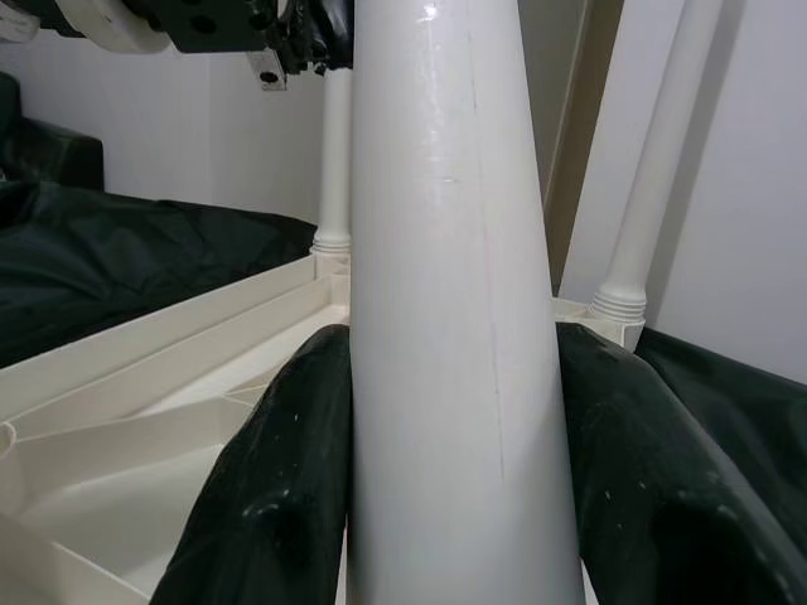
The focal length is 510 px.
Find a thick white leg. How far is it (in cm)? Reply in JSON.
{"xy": [463, 522], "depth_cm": 6.6}
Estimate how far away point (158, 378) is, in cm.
36.0
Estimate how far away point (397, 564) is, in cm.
6.8
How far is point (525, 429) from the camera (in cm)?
7.0
